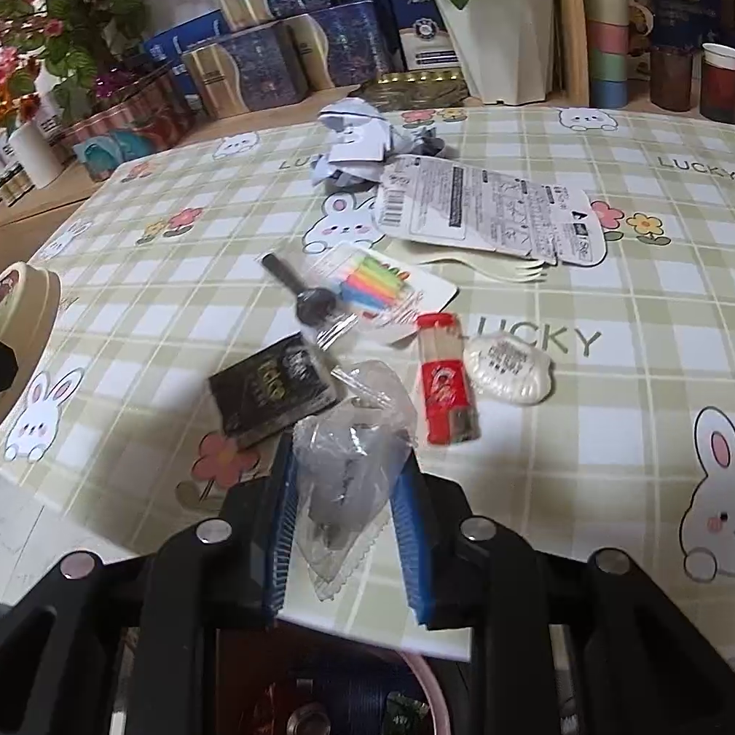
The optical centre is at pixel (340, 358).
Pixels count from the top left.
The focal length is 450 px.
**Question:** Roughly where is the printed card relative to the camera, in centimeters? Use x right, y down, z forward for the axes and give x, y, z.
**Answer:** (10.4, -9.0, 30.2)

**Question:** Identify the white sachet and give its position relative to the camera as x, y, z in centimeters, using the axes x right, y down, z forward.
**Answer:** (8.5, 1.7, 21.7)

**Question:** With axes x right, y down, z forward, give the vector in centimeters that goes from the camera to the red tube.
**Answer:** (5.1, 2.8, 22.4)

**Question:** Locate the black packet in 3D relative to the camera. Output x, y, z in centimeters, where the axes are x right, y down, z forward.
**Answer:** (-3.9, 3.0, 24.5)

